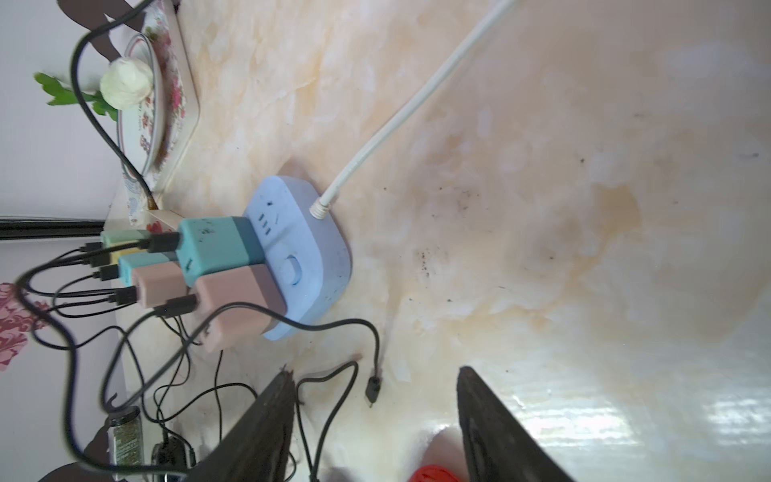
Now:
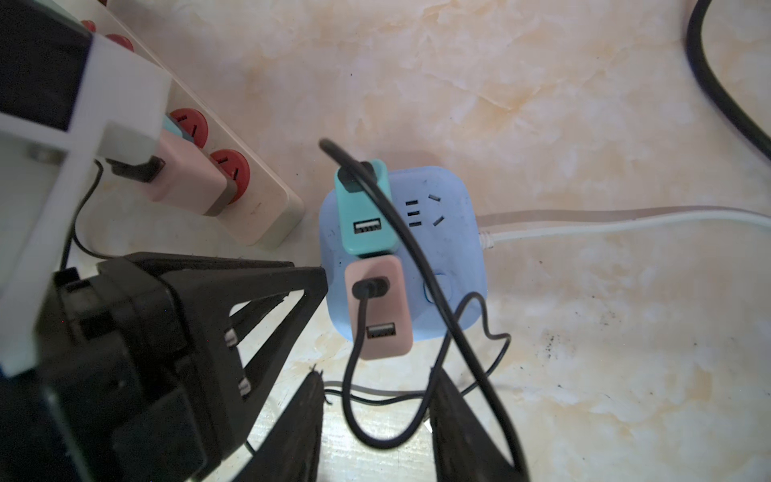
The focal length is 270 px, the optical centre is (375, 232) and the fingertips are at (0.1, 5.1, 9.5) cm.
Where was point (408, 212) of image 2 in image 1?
[262, 225]
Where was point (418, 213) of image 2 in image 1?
[266, 222]
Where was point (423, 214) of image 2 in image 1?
[269, 220]
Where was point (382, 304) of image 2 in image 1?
[199, 317]
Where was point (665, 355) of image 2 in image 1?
[547, 201]
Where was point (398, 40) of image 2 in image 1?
[246, 99]
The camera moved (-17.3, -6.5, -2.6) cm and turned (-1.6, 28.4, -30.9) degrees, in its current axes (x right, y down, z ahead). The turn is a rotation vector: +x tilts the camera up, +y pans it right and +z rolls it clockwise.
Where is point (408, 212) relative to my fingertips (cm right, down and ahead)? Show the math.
Same point in image 1: (262, 225)
Lens distortion: small
With the camera's turn undone = (262, 225) rotated by (1.6, -28.4, 30.9) degrees = (85, 84)
Disparity in x = 85 - 408 = -323 px
Pixels from centre = 85 - 375 = -290 px
Depth = (focal length · move right - pixels from centre · move ahead) / disparity = (270 · (-17.3) - (-290) · (-2.6)) / (-323) = (-4671 - 754) / (-323) = -5425 / (-323) = 16.8 cm
Right of the camera = (x - centre x) · depth / focal length = (408 - 375) · 16.8 / 270 = 2.1 cm
Down from the camera = (y - centre y) · depth / focal length = (212 - 232) · 16.8 / 270 = -1.2 cm
Offset = (right, down, depth) - fingertips = (2.1, -1.2, 16.8) - (0.1, 5.1, 9.5) = (2.0, -6.3, 7.3) cm
If I closed now, would that point be between the fingertips? no
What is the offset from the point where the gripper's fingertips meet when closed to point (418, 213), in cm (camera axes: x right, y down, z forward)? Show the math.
Same point in image 1: (266, 222)
Lens distortion: small
With the camera's turn undone = (266, 222) rotated by (1.6, -28.4, 30.9) degrees = (95, 85)
Disparity in x = 95 - 418 = -323 px
Pixels from centre = 95 - 375 = -280 px
Depth = (focal length · move right - pixels from centre · move ahead) / disparity = (270 · (-17.3) - (-280) · (-2.6)) / (-323) = (-4671 - 728) / (-323) = -5399 / (-323) = 16.7 cm
Right of the camera = (x - centre x) · depth / focal length = (418 - 375) · 16.7 / 270 = 2.7 cm
Down from the camera = (y - centre y) · depth / focal length = (213 - 232) · 16.7 / 270 = -1.2 cm
Offset = (right, down, depth) - fingertips = (2.7, -1.2, 16.7) - (0.1, 5.1, 9.5) = (2.6, -6.3, 7.2) cm
If I closed now, would that point be between the fingertips? no
